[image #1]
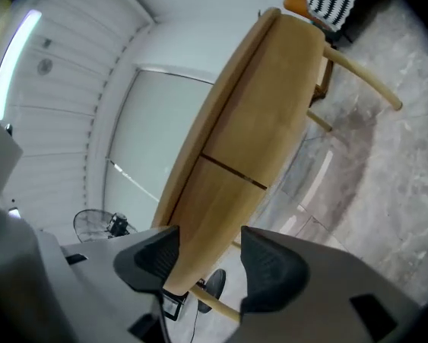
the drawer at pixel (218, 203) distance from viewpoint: 0.18 meters
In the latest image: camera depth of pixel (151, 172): 1.65 meters
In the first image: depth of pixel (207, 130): 0.16 meters
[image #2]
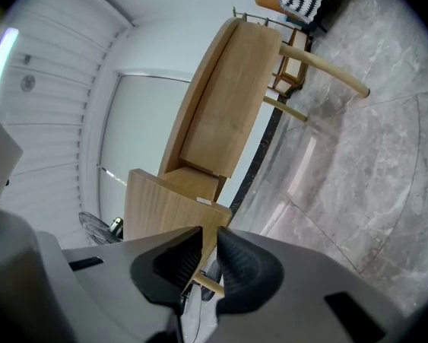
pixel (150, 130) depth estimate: 1.51 meters
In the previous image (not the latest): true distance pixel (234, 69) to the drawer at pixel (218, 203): 0.20 meters
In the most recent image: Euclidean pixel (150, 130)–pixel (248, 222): 1.71 meters
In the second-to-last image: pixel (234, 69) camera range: 0.12 meters
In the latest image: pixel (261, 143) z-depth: 1.24 meters
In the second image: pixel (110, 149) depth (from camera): 1.67 meters
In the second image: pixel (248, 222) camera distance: 0.89 meters
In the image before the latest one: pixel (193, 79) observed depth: 1.34 meters
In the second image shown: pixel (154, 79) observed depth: 1.36 meters
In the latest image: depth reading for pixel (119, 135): 1.59 meters
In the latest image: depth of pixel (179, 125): 0.20 meters
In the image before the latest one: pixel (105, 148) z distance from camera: 1.77 meters
